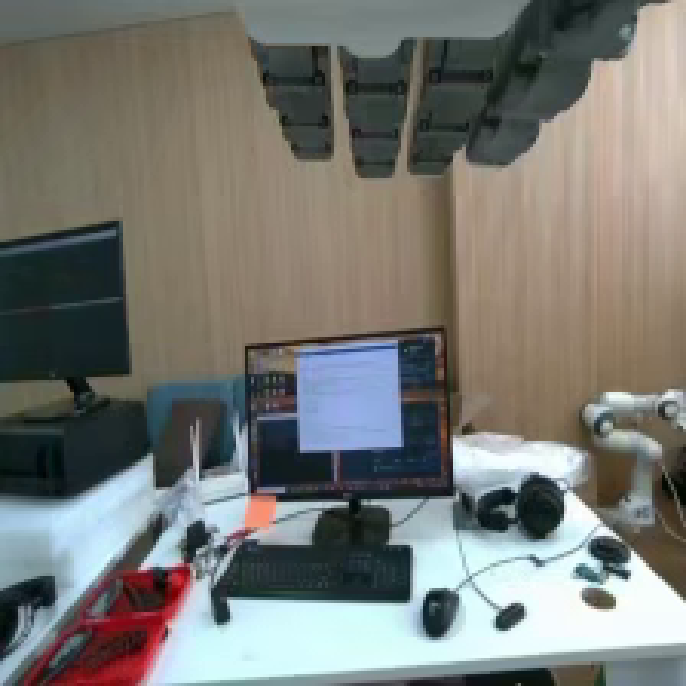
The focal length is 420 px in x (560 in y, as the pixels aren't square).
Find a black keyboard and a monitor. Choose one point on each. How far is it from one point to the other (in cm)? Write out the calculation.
Black keyboard: at (286, 574), depth ≈ 94.9 cm
Monitor: at (356, 421), depth ≈ 108.3 cm
Offset across the image ≈ 29.3 cm
Depth offset = 108.3 - 94.9 = 13.4 cm
Total distance = √(offset across the image² + depth offset²) = √(29.3² + 13.4²) = 32.2 cm
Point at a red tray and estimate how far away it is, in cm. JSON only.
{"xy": [145, 629], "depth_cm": 82.6}
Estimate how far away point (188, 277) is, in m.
2.620
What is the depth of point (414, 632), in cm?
78.6
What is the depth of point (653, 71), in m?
2.362
